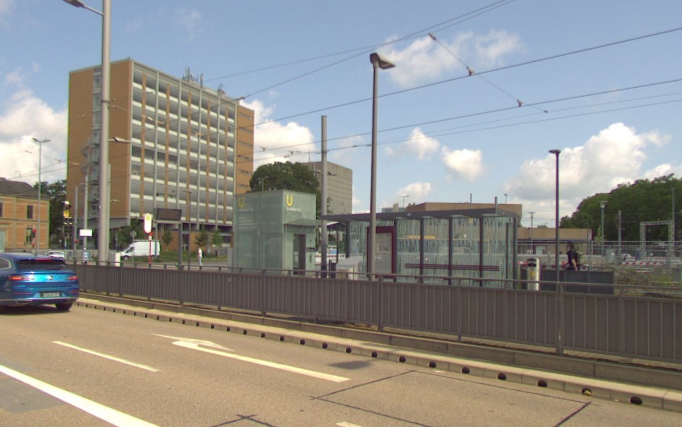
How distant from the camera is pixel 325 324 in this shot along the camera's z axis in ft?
31.8

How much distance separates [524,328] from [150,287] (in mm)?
9389

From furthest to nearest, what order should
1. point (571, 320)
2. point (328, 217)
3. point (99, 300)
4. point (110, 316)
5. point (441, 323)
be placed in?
point (328, 217), point (110, 316), point (99, 300), point (441, 323), point (571, 320)

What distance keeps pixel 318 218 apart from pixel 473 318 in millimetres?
17966

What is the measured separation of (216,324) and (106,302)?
2.42 meters

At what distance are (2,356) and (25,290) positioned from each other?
381 cm

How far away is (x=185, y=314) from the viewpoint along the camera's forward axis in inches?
468

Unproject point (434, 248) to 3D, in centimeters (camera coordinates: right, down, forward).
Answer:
(352, 132, 2024)

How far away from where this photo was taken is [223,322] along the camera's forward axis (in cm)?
1088

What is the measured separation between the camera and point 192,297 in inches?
471

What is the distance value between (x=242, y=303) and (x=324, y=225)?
1477 centimetres

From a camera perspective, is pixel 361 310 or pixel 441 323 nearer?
pixel 441 323

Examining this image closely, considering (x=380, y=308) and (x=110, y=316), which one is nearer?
(x=380, y=308)

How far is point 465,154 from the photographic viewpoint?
8.20 meters

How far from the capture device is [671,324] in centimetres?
633

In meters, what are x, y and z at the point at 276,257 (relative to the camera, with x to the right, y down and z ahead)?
(-3.20, 2.10, 25.70)

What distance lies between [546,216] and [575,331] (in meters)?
11.6

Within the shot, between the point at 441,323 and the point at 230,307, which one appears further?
the point at 230,307

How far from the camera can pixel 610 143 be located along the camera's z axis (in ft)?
53.4

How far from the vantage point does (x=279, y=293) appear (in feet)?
33.7

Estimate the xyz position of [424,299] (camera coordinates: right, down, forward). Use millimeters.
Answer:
(1307, 1322, 8329)

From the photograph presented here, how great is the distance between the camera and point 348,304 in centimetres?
917

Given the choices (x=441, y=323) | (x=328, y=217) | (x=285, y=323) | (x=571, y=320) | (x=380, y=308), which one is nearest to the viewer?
(x=571, y=320)
